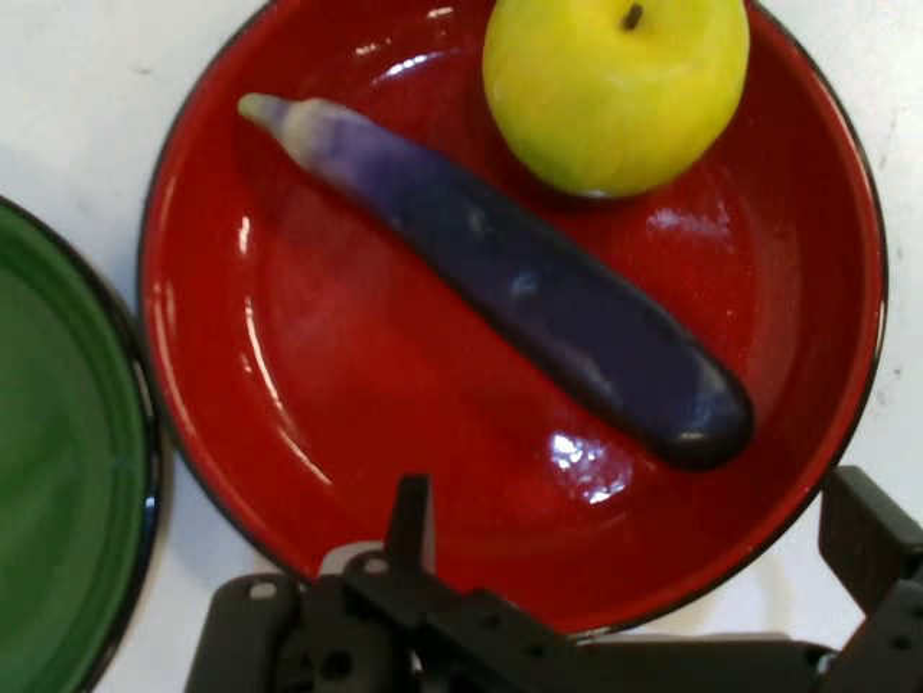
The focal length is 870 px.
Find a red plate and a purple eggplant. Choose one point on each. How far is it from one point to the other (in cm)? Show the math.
Red plate: pixel (362, 420), depth ≈ 31.3 cm
Purple eggplant: pixel (534, 289), depth ≈ 28.4 cm
Gap across the image ≈ 7.5 cm
Depth gap = 31.3 − 28.4 = 2.9 cm
Straight-line distance = √(gap across the image² + depth gap²) = √(7.5² + 2.9²) = 8.0 cm
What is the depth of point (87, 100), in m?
0.337
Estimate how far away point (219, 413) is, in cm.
29.7
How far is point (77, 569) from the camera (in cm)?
30.3
